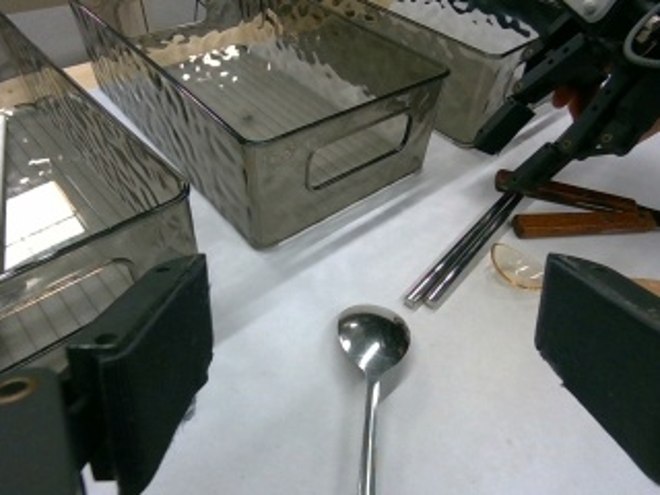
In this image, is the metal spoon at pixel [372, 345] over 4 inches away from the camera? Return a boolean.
True
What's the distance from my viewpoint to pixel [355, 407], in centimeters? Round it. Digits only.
20
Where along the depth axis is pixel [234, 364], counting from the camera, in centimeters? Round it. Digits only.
22
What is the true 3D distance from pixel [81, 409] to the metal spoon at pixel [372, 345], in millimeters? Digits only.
168
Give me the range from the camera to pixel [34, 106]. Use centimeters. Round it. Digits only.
35
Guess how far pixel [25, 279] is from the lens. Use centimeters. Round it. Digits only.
15
